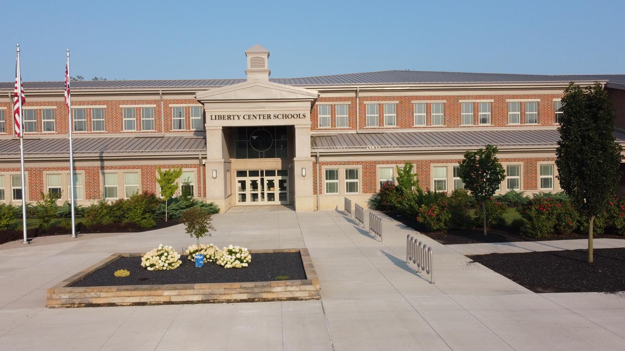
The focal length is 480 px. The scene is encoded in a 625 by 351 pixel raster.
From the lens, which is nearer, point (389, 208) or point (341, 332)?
point (341, 332)

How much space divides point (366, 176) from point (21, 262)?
19656 millimetres

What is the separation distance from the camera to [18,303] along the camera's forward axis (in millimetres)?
10117

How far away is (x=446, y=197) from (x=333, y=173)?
398 inches

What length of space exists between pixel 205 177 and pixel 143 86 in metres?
9.87

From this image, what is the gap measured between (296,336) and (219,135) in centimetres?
2168

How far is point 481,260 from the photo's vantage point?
44.6ft

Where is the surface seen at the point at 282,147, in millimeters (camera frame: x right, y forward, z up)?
(-2040, 32553, 1876)

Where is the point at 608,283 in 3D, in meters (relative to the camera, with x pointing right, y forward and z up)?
(6.64, 10.79, -2.42)

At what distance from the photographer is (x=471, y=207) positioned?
25.8m

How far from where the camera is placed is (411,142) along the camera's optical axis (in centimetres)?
3060

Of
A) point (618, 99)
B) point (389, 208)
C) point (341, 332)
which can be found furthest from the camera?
point (618, 99)

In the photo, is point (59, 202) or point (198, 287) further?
point (59, 202)

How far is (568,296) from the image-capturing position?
989cm

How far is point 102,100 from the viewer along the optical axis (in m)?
32.8

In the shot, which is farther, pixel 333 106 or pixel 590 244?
pixel 333 106

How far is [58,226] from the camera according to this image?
22.0 metres

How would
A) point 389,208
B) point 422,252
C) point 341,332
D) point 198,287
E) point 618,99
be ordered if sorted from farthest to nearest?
point 618,99 > point 389,208 > point 422,252 > point 198,287 > point 341,332

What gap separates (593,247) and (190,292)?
40.8 feet

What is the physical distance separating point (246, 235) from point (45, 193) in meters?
16.3

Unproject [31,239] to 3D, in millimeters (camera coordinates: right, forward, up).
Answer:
(-11350, 19182, -2590)

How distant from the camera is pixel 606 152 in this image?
12.3 m

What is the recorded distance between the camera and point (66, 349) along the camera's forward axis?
7.35 metres
